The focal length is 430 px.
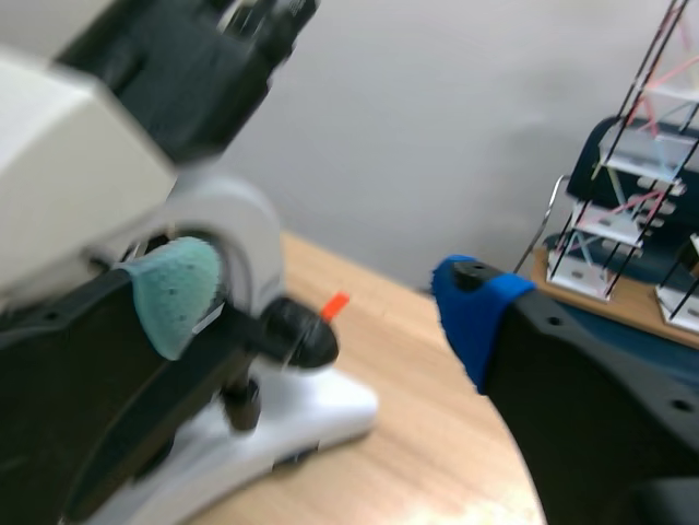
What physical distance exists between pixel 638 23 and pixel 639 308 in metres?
0.69

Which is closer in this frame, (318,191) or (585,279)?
(585,279)

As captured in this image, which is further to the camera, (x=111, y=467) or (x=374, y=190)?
(x=374, y=190)

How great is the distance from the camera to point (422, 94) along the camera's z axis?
112.8 cm

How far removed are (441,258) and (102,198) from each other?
138.0 centimetres

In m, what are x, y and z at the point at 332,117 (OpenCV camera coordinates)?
(-0.064, -0.383, 1.147)

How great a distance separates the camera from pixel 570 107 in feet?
3.84

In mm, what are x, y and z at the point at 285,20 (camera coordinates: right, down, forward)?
(-37, -126, 223)

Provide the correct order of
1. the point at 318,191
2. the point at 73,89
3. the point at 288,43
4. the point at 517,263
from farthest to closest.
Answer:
the point at 517,263
the point at 318,191
the point at 288,43
the point at 73,89

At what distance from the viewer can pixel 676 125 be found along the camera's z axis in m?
0.90

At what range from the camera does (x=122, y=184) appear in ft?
0.59

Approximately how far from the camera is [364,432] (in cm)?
41.9

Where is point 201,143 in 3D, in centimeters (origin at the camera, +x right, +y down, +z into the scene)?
(-7.4, -5.6, 20.4)

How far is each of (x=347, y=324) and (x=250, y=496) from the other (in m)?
0.22

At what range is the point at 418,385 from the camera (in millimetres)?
469

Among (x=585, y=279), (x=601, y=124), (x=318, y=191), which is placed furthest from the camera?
(x=318, y=191)

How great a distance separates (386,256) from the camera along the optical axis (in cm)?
147.2

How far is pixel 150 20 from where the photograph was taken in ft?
0.66

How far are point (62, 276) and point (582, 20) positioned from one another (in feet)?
4.03

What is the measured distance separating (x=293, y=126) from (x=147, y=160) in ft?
3.35

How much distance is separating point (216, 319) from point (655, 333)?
107.5 cm

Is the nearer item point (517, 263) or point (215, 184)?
point (215, 184)

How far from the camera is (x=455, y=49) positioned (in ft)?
3.48
